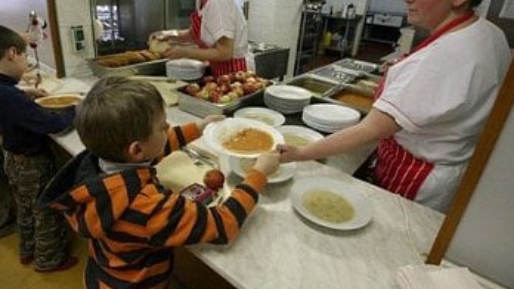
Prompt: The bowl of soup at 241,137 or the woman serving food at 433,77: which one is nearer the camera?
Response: Closer: the woman serving food

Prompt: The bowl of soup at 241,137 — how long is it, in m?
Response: Roughly 0.3 meters at its longest.

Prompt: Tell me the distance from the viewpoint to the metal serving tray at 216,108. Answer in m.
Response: 1.6 meters from the camera.

